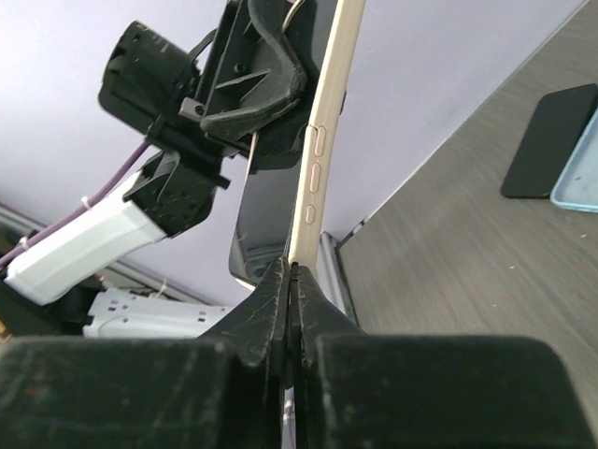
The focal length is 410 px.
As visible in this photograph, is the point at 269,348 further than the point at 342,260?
No

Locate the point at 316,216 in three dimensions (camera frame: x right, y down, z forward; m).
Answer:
(0.006, -0.003, 0.149)

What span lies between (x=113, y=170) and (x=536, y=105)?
0.660 meters

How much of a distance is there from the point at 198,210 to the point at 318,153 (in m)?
0.234

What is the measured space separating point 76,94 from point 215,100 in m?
0.530

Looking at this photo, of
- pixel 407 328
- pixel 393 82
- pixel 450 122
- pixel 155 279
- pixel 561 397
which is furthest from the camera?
pixel 155 279

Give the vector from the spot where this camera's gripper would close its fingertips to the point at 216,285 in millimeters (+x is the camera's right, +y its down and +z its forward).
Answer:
(-175, 114, 717)

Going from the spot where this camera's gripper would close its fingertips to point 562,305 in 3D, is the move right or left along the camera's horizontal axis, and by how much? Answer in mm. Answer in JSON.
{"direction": "right", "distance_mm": 246}

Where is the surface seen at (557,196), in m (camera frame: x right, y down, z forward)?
(0.270, -0.029, 0.419)

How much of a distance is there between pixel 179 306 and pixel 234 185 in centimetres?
29.4

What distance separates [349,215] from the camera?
80.2cm

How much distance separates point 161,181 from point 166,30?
0.361m

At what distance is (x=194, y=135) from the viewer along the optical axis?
0.326m

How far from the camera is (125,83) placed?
295 millimetres

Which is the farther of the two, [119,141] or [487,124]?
[119,141]

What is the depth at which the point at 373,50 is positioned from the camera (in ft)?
2.070

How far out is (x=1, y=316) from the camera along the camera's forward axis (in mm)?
411

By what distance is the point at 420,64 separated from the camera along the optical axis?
25.55 inches

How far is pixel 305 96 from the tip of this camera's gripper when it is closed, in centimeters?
7.8

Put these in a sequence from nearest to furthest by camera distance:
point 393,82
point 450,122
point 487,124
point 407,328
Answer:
point 407,328 → point 487,124 → point 393,82 → point 450,122

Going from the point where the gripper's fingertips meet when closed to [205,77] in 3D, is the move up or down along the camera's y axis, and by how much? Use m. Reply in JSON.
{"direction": "up", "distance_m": 0.104}

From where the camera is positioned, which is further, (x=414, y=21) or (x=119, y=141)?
(x=119, y=141)

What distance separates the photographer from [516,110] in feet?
1.788

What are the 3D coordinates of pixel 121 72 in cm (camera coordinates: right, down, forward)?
(-12.8, -10.9, 28.9)

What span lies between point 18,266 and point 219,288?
1.620 ft

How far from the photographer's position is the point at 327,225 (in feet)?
2.661

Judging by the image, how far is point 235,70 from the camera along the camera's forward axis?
0.224 metres
